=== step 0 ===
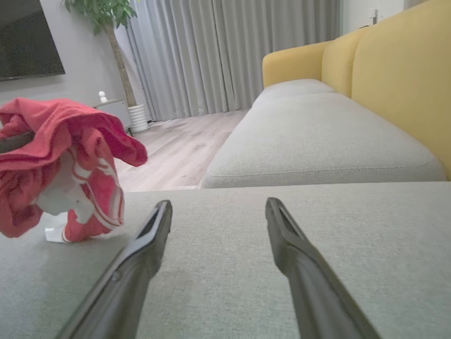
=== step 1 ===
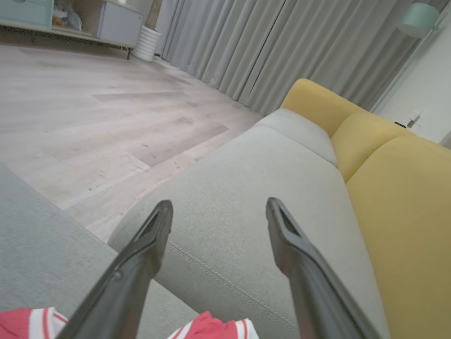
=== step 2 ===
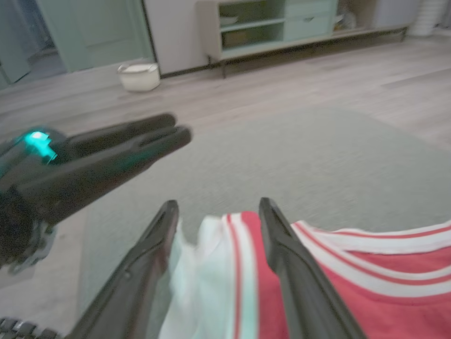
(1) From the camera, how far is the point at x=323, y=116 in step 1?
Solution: 2.311 m
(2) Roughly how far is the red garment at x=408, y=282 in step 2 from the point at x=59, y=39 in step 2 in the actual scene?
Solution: 3.118 m
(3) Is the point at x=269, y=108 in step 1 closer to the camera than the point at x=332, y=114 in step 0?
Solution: no
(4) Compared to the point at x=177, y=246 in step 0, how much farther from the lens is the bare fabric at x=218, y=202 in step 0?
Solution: 0.095 m
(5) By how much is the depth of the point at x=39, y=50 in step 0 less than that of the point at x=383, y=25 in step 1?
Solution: 0.492 m
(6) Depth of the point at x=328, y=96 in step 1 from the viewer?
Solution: 2.276 m
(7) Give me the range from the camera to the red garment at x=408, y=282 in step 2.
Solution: 0.165 m
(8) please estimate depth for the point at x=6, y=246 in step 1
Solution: 0.220 m
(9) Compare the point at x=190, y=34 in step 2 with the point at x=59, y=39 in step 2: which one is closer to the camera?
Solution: the point at x=190, y=34 in step 2
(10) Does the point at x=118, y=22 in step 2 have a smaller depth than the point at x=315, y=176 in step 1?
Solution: no
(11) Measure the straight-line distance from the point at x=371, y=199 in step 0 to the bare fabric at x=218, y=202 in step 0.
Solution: 0.214 m
